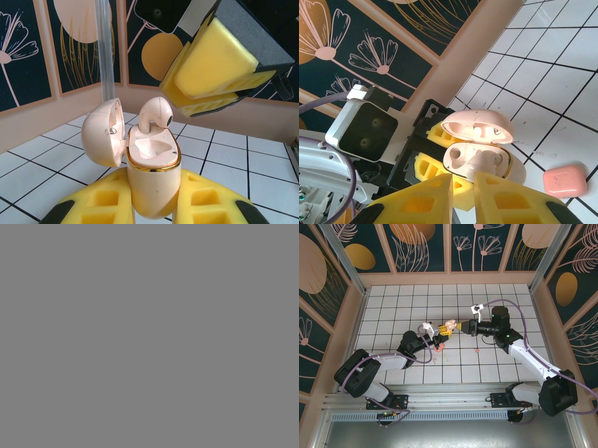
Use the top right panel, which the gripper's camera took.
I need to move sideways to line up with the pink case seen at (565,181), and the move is 15.3 centimetres to the right.
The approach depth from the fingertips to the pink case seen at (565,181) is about 14.1 centimetres.
